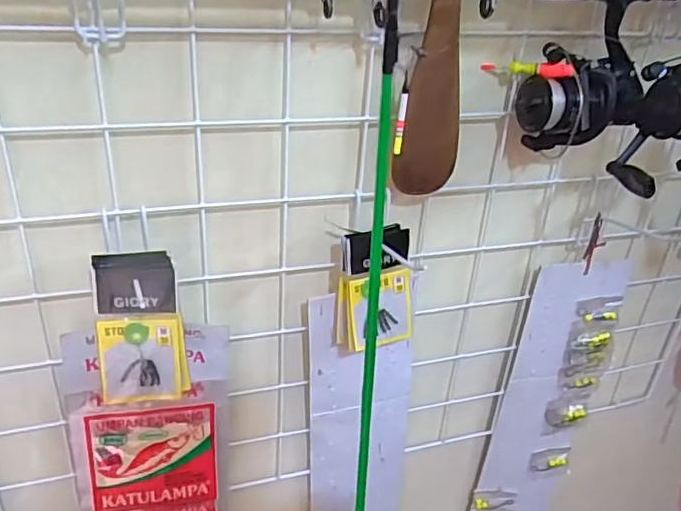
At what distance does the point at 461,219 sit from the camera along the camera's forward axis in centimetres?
52.6

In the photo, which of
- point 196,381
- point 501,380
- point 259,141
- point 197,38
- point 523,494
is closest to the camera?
point 197,38

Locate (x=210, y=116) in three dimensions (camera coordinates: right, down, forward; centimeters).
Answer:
(-8.6, -9.2, 41.1)

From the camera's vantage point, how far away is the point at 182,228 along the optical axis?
1.480ft

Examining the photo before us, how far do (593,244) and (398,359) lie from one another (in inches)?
8.00

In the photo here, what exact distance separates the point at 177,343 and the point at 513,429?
40.1cm

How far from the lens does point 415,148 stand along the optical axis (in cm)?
45.3

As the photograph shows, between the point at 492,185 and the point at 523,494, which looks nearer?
the point at 492,185

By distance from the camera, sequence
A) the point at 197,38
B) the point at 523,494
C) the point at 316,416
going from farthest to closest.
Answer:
1. the point at 523,494
2. the point at 316,416
3. the point at 197,38

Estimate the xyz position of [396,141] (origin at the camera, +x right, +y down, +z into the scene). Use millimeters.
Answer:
(40, -82, 442)

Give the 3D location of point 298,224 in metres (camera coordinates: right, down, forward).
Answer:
(-0.032, -0.024, 0.474)

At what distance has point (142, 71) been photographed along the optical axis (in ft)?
1.28

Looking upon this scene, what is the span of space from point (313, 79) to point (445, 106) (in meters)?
0.10

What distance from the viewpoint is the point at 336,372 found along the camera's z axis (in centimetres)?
53.7

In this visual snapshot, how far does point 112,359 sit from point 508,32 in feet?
1.19

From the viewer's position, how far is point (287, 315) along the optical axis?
510 mm

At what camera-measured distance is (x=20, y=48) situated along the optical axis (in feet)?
1.20

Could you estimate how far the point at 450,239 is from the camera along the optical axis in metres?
0.53

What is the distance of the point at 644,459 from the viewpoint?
800 mm

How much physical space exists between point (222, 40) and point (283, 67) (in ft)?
0.14

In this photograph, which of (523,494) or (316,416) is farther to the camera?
(523,494)

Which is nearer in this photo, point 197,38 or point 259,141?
point 197,38

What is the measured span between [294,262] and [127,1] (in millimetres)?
217
